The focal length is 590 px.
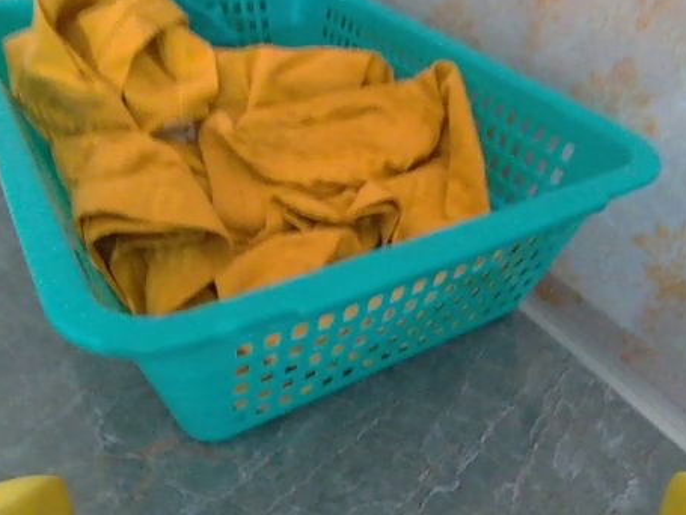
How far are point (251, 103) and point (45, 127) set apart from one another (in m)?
0.108

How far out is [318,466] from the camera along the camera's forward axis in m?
0.247

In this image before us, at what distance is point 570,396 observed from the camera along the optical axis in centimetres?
28.3

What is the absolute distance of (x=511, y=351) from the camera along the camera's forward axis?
1.000 ft

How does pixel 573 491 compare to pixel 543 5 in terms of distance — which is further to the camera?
pixel 543 5

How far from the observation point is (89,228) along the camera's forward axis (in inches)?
9.78

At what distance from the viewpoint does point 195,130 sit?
0.329 m

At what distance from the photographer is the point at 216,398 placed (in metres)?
0.217

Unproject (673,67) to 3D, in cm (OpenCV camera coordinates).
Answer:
(16.2, -9.4, 28.5)

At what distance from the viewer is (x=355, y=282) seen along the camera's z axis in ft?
0.591

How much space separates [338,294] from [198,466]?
119 mm

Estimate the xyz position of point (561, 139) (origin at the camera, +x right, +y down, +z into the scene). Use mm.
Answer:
(110, -59, 295)

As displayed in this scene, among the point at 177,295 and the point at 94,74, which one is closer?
the point at 177,295

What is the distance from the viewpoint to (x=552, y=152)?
30.0 cm

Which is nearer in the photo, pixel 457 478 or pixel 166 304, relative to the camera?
pixel 457 478

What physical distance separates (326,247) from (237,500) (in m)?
0.121

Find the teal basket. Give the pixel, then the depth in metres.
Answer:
(373, 324), 0.235 metres

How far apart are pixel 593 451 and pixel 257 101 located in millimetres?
255
